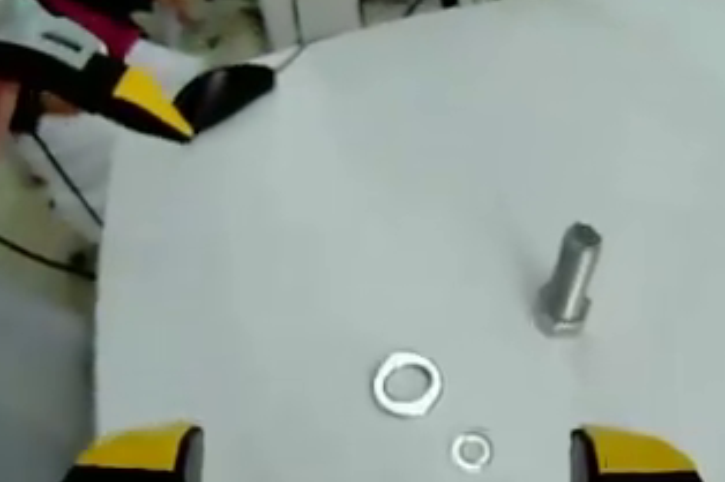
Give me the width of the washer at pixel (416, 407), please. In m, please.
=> 0.034 m
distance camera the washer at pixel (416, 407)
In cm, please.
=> 22.8 cm
